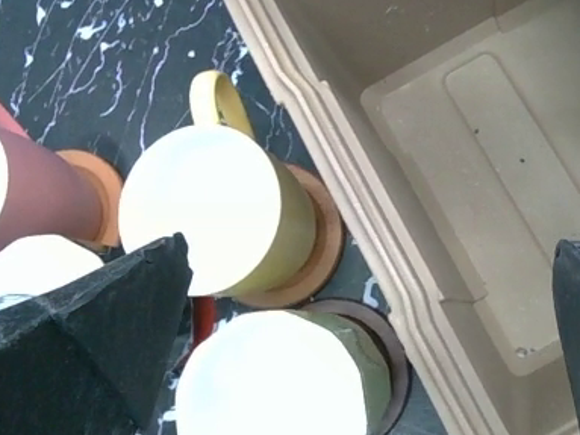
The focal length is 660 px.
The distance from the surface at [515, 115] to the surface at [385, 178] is 16.6 centimetres.
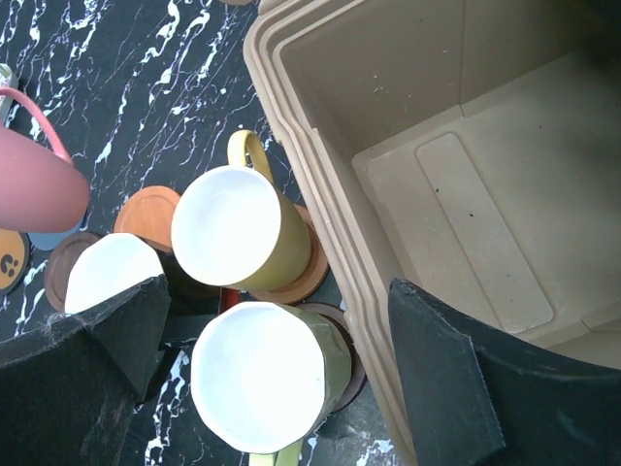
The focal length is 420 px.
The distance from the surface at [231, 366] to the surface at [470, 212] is 21.4 centimetres.
